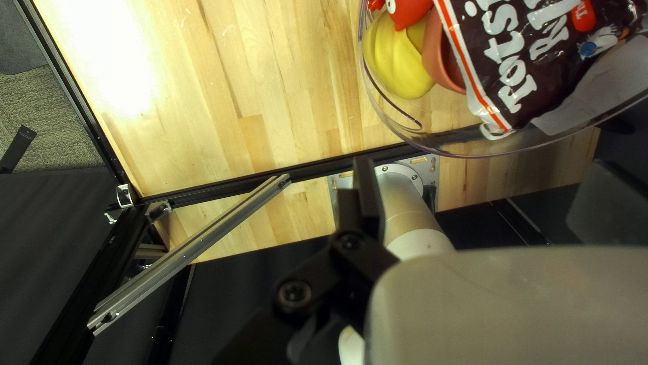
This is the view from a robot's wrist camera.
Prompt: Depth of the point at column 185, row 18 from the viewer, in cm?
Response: About 43.8 cm.

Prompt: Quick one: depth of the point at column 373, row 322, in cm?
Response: About 7.0 cm.

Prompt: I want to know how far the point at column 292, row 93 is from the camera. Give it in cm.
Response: About 50.5 cm.

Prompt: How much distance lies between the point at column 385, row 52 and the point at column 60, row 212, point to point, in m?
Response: About 1.318 m.

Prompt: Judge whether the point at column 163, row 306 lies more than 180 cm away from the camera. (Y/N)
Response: N.

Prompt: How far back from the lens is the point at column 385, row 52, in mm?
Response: About 347 mm.

